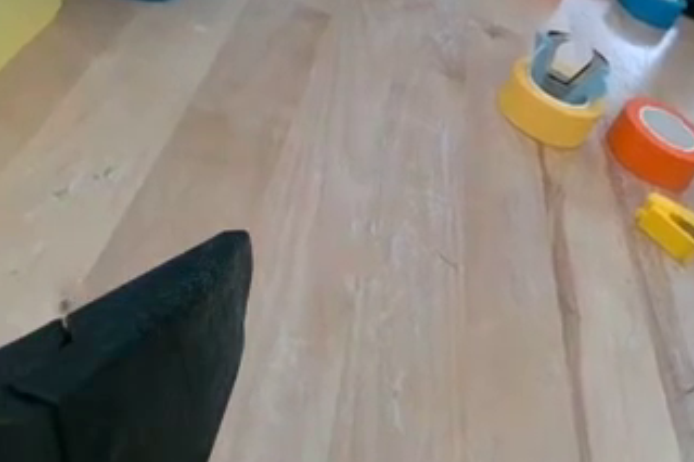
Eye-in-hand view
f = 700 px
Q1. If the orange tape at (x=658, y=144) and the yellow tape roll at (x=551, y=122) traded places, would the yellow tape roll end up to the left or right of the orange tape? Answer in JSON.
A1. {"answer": "right"}

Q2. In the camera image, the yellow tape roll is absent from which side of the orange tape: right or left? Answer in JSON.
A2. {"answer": "right"}

